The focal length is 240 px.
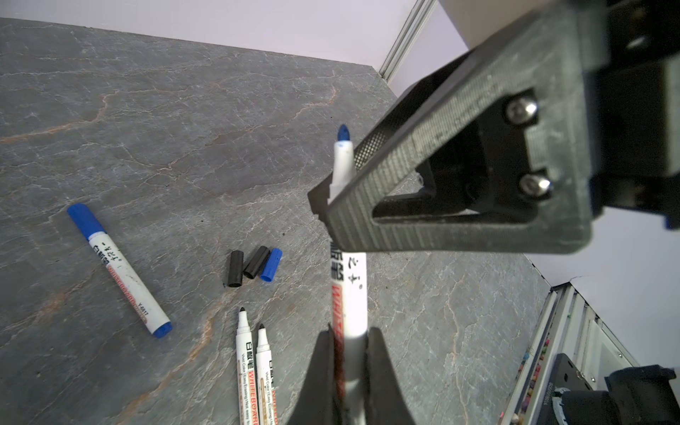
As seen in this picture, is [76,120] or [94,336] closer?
[94,336]

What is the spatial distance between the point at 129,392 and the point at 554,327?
2.104 ft

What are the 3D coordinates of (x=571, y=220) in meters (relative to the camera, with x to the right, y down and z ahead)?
(0.066, 0.003, 0.070)

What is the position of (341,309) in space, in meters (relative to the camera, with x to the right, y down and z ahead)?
(-0.001, 0.033, 0.085)

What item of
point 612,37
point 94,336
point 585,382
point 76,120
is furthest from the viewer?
point 585,382

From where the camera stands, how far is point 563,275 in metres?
0.568

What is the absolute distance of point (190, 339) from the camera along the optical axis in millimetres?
213

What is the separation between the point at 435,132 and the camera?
2.69 inches

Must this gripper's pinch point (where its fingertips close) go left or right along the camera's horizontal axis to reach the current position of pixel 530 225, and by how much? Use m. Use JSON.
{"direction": "right", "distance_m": 0.057}

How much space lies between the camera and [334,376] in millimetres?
85

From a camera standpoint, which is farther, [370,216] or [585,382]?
[585,382]

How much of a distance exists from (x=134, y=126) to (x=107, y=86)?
0.223ft

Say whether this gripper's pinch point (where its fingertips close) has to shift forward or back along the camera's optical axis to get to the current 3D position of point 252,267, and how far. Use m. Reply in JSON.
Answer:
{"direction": "forward", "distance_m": 0.163}

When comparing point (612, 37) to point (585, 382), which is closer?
point (612, 37)

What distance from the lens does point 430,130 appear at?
6.8 cm

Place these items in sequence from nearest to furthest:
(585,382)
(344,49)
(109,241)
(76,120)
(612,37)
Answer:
(612,37)
(109,241)
(76,120)
(585,382)
(344,49)

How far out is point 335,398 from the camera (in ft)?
0.269

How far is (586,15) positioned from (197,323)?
0.960 feet

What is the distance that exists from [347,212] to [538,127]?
0.189 ft

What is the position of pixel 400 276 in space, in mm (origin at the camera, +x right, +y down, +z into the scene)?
(82, 92, 353)

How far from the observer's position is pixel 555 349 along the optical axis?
42.2 centimetres

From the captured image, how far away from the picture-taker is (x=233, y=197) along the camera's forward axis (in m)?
0.302

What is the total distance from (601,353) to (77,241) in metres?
0.821

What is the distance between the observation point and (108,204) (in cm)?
23.9

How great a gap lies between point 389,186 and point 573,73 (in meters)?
0.053

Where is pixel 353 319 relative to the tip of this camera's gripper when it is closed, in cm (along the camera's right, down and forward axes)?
(0.4, -1.5, -1.0)

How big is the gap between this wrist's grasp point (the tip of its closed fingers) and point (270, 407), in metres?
0.165
